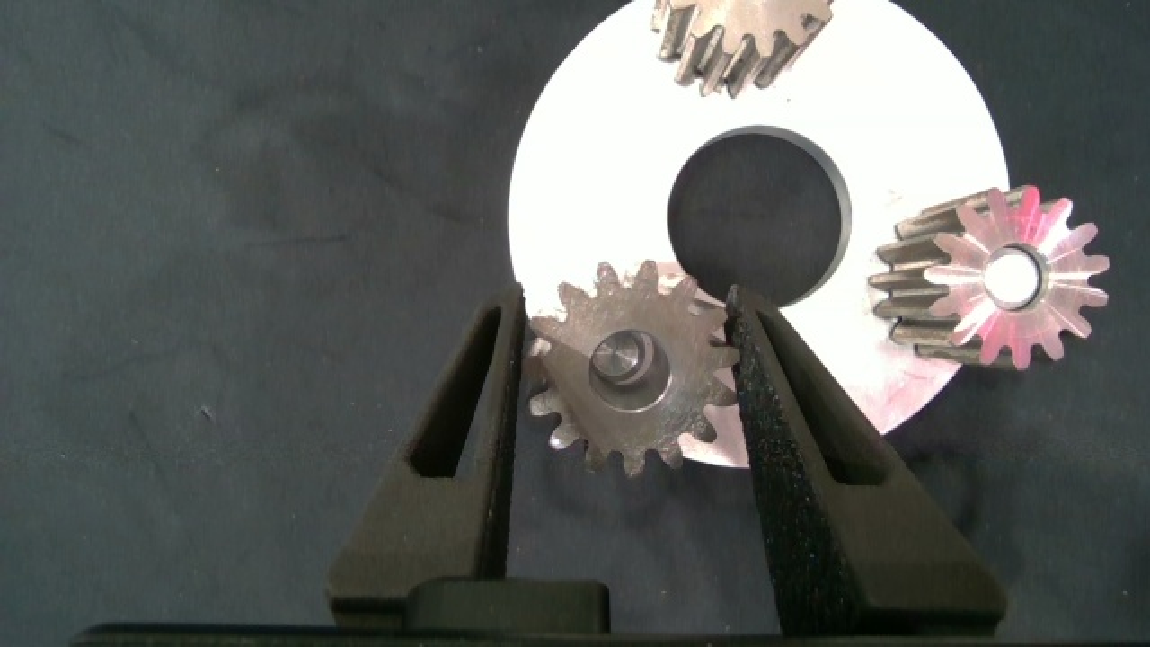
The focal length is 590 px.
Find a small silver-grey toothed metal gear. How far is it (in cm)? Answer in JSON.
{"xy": [633, 356], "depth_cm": 11.8}
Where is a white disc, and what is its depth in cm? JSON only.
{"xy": [875, 105], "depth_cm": 15.3}
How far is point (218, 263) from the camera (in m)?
0.165
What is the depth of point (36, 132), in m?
0.164
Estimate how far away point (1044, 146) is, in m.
0.163
